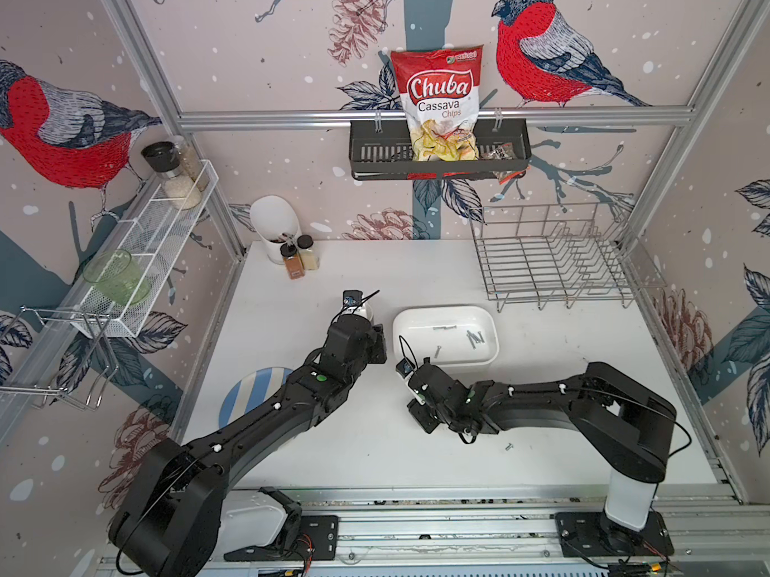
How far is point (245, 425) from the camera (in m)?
0.500
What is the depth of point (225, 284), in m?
1.217
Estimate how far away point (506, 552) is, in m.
0.740
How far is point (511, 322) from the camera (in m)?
1.058
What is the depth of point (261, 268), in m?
1.187
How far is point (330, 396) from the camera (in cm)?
60.9
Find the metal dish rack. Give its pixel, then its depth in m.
(570, 254), 1.126 m
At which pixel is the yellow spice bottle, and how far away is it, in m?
(305, 241), 1.125 m
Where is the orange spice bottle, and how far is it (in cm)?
(294, 262), 112.3 cm
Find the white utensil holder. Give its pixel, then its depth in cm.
(274, 217), 113.9 cm
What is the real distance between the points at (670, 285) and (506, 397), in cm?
71.1
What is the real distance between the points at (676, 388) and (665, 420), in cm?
59.1
